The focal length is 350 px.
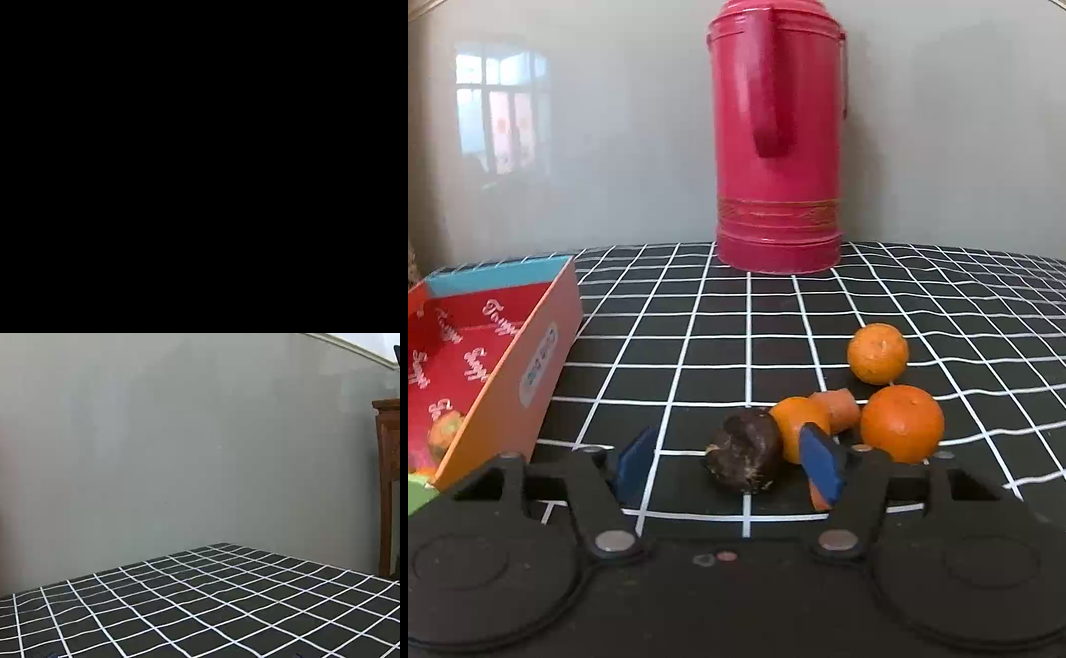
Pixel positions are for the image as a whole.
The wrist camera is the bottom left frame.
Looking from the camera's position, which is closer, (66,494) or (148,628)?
(148,628)

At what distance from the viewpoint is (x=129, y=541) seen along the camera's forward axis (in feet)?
2.033

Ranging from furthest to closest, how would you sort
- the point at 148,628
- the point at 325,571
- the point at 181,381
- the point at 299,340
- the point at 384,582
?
1. the point at 299,340
2. the point at 181,381
3. the point at 325,571
4. the point at 384,582
5. the point at 148,628

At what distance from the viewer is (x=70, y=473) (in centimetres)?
56.8

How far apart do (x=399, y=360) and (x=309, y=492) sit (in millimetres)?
525

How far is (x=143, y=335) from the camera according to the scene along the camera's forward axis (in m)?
0.645

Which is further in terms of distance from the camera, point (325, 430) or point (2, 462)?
point (325, 430)

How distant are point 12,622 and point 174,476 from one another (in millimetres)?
401

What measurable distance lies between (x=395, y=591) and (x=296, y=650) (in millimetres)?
187

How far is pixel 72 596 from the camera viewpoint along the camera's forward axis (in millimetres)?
460

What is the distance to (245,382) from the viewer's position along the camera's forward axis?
30.51 inches

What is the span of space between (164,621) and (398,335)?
1477 mm

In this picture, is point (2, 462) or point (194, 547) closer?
point (2, 462)

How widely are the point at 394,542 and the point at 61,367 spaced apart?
44.42 inches

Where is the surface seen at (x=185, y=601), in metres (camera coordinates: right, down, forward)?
(-0.017, 0.128, 0.410)

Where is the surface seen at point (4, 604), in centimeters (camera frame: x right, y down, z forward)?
(-28.9, 14.9, 44.0)

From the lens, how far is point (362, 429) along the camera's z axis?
1041mm

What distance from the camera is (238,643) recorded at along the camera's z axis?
0.295 metres

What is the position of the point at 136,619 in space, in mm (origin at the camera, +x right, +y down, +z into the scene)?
(-71, 136, 368)

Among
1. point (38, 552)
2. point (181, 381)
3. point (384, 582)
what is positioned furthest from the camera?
point (181, 381)

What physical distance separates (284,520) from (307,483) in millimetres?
128

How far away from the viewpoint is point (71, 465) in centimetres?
56.9

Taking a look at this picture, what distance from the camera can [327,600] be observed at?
37.3cm
